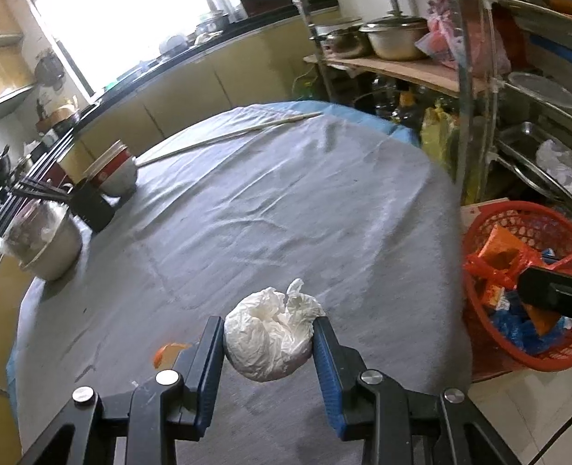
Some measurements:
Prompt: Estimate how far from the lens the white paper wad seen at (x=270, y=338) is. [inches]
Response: 4.2

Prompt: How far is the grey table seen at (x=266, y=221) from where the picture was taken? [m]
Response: 0.357

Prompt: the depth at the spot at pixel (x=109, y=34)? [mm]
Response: 1360

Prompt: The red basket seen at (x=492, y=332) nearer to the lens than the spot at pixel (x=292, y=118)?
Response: yes

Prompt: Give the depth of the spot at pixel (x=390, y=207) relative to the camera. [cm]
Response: 30.2

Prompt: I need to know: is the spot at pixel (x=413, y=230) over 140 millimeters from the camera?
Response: yes

